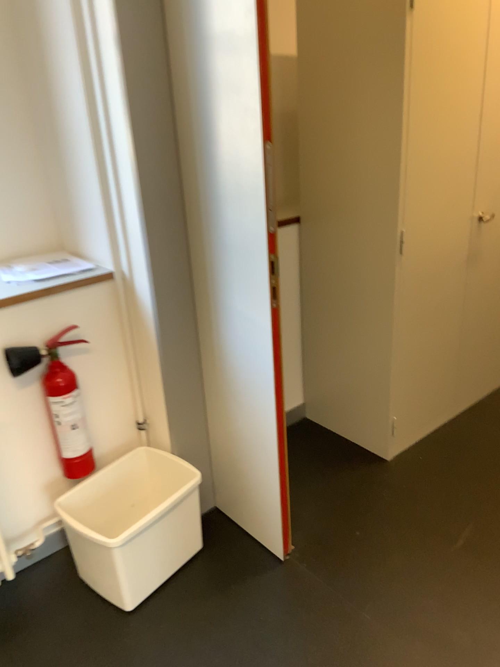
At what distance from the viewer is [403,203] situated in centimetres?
204

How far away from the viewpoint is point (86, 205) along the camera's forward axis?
1.95 m

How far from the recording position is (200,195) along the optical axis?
65.8 inches

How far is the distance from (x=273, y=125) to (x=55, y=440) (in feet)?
5.33

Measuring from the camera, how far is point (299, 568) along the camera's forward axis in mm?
1872

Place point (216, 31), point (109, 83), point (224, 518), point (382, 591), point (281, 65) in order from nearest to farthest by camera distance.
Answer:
point (216, 31), point (109, 83), point (382, 591), point (224, 518), point (281, 65)

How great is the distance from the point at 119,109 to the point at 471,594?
1.81m

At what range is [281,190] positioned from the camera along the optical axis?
8.55 feet

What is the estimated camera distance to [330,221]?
88.7 inches

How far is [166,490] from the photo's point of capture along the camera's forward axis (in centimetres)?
201

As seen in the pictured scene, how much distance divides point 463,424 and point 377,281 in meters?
0.92

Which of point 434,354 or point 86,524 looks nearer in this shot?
point 86,524

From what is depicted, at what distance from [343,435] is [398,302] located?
0.71 metres

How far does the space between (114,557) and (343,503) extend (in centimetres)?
91

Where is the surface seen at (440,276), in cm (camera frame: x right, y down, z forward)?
(80, -21, 233)

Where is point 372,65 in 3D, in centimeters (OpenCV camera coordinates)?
(42, -89, 189)

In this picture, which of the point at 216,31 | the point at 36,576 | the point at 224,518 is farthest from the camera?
the point at 224,518

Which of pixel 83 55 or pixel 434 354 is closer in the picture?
pixel 83 55

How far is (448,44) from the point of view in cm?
196

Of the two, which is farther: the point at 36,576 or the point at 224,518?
the point at 224,518

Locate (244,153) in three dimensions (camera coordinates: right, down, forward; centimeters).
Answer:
(-1, -45, 146)

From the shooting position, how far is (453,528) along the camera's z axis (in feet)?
6.53

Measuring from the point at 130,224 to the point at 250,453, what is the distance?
85 centimetres
